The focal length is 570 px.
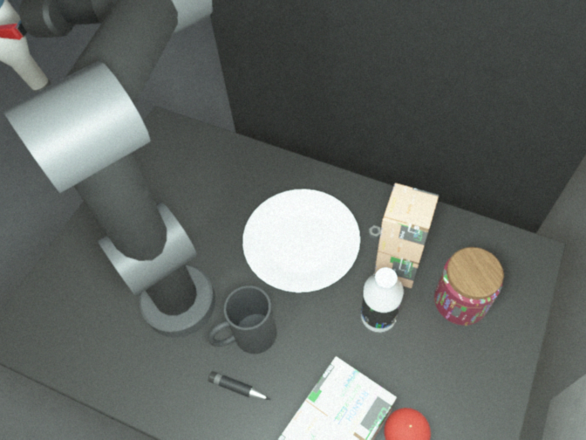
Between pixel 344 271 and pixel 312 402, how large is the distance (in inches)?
9.69

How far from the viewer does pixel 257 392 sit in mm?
868

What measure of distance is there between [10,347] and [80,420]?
81.2 centimetres

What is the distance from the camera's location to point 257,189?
1.07 meters

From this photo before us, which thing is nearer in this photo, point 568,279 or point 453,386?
point 453,386

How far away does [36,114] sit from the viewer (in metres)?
0.51

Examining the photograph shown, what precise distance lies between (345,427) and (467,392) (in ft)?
0.73

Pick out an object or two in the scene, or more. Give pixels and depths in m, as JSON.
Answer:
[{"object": "box", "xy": [405, 231], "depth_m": 0.811}, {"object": "mug", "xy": [247, 314], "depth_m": 0.935}]

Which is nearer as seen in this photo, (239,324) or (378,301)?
(378,301)

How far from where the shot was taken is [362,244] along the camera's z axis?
3.284 feet

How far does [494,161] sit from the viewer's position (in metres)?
1.28

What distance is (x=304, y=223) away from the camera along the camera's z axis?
1025 mm

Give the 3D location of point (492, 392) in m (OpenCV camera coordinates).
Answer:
(0.303, 0.262, 0.859)

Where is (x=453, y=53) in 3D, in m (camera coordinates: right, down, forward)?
(0.307, -0.319, 1.088)

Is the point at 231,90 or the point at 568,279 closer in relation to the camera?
the point at 231,90

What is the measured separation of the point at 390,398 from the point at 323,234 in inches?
13.12

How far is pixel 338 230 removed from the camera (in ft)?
3.31

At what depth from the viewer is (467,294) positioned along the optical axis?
2.699ft
